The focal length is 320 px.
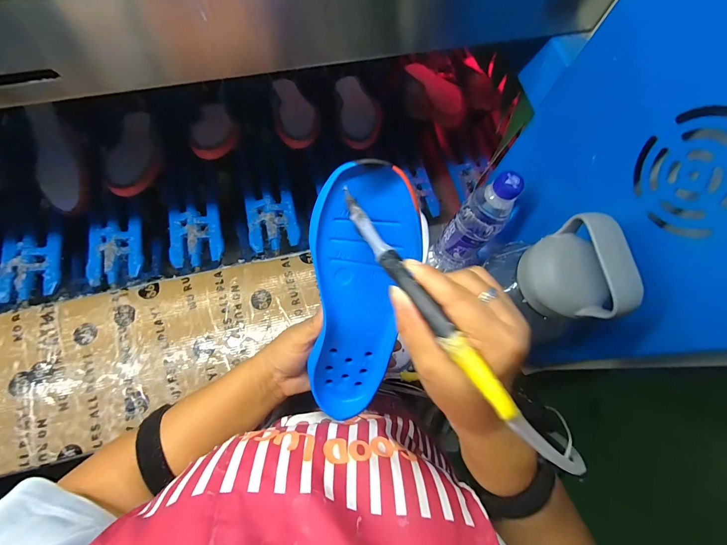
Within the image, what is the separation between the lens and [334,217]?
0.257m

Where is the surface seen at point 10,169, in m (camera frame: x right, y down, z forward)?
(-0.684, -0.199, 0.628)

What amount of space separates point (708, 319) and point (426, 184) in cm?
50.0

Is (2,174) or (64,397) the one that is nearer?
(64,397)

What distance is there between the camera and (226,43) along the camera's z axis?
0.547m

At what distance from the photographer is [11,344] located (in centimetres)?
50.2

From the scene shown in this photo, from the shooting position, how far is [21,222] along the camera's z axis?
62.1 centimetres

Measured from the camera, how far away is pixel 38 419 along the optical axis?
47.1 centimetres

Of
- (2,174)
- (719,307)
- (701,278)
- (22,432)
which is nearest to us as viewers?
(719,307)

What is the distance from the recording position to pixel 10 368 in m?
0.491

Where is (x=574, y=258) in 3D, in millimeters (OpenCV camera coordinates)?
(185, -12, 284)

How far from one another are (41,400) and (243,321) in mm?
304

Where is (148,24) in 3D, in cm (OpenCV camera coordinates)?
(-33.1, -38.2, 50.0)

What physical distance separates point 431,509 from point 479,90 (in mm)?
771

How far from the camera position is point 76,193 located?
1.993 ft

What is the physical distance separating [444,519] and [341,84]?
2.448ft

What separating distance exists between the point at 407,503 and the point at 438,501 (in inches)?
0.95

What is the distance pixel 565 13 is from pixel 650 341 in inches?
13.24

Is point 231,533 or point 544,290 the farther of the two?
point 544,290

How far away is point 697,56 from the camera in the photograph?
0.359m

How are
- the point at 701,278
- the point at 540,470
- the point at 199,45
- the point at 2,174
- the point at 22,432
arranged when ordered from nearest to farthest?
the point at 540,470 → the point at 701,278 → the point at 22,432 → the point at 199,45 → the point at 2,174

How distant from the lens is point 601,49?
0.417 m
